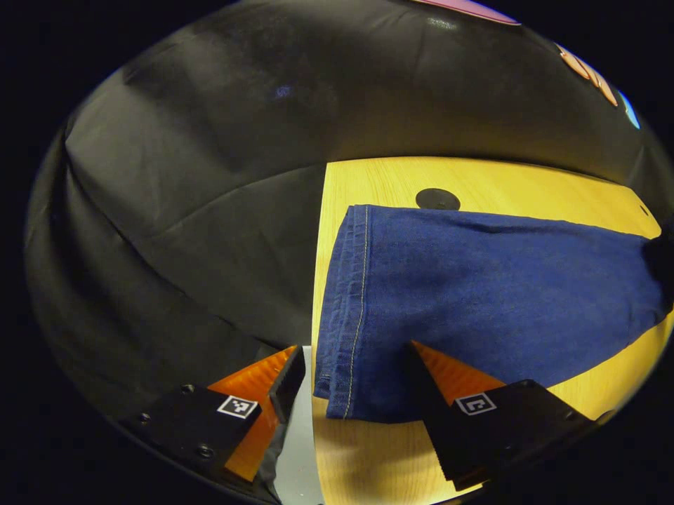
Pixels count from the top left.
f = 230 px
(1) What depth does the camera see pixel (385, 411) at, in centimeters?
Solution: The camera is 10cm from pixel (385, 411).
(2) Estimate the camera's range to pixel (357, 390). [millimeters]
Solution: Close to 107mm.
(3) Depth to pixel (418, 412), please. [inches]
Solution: About 4in.
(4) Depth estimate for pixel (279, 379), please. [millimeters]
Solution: Close to 87mm.
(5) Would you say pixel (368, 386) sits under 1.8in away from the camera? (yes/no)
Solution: No.
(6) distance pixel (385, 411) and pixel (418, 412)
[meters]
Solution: Best guess: 0.02m.
